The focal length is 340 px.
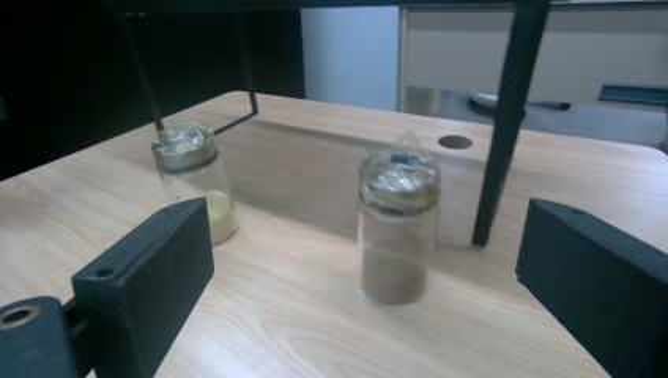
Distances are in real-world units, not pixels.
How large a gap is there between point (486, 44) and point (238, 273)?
1.527 meters

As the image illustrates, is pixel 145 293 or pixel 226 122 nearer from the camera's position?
pixel 145 293

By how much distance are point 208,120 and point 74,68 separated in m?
0.708

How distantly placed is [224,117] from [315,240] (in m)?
0.477

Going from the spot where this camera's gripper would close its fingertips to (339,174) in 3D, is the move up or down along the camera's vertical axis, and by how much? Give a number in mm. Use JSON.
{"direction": "up", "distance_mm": 32}

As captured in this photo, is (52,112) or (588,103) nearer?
(52,112)

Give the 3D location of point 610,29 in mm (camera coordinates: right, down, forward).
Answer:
(984, -572, 1204)

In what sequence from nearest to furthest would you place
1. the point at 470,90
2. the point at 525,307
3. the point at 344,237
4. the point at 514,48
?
1. the point at 514,48
2. the point at 525,307
3. the point at 344,237
4. the point at 470,90

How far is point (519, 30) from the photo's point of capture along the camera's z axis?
0.233m

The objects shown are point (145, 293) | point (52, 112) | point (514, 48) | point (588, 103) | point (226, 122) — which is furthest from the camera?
point (588, 103)

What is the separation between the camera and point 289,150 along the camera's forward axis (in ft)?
1.907

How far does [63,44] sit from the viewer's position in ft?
3.443

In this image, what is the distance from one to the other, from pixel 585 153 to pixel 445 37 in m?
1.231

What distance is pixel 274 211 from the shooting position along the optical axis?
43.0 cm

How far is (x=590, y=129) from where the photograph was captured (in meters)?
1.873

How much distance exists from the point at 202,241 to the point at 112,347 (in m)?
0.032

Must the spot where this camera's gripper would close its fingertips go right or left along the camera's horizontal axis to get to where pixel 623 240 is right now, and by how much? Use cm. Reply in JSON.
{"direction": "right", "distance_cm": 5.1}

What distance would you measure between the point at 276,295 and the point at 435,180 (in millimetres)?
177

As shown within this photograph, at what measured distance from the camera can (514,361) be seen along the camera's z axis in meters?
0.248

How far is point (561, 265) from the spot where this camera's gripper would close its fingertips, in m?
0.056

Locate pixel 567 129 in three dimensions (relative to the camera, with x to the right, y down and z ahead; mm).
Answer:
(1305, -337, 1885)

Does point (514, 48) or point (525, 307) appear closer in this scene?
point (514, 48)

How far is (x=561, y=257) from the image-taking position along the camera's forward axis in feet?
0.263

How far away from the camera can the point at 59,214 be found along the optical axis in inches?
17.63

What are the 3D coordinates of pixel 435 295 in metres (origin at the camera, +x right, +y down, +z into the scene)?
(0.091, 0.093, 0.303)

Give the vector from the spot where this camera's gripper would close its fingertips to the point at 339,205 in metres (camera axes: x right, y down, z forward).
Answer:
(0.000, 0.011, 0.320)

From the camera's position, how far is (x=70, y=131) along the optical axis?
3.734 ft
